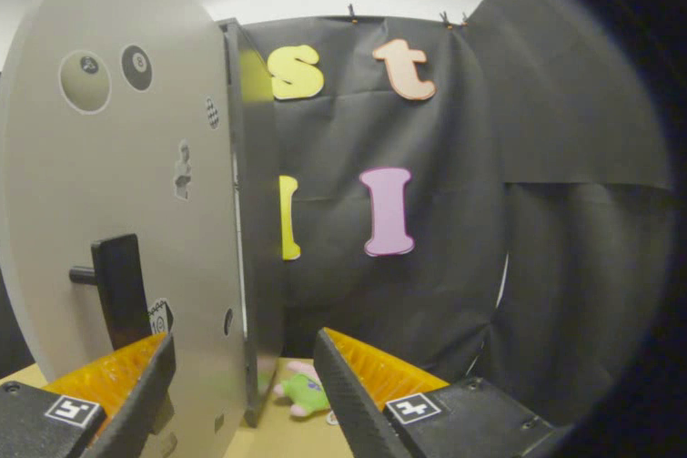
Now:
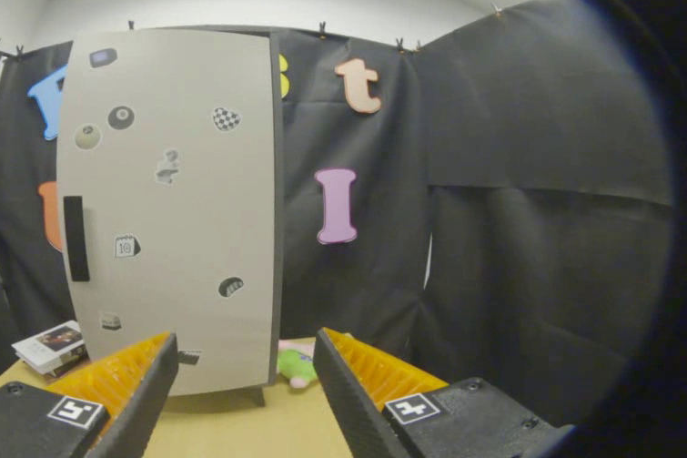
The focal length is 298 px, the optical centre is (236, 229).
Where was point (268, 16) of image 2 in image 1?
[290, 9]
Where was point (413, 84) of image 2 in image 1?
[470, 61]
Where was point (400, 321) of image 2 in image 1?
[462, 347]
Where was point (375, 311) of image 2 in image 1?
[434, 335]
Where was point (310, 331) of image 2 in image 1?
hidden
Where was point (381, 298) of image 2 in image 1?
[442, 317]
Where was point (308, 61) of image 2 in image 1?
[342, 49]
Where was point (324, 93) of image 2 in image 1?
[365, 82]
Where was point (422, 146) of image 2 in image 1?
[491, 135]
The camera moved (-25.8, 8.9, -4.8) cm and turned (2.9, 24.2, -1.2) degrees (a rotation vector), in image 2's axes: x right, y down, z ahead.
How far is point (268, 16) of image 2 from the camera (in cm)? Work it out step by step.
In image 1: (290, 9)
Lens distortion: too large to triangulate
Depth by eye ≈ 90.6 cm
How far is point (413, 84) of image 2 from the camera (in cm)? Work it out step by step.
In image 1: (470, 61)
Lens distortion: too large to triangulate
Depth by eye ≈ 94.9 cm
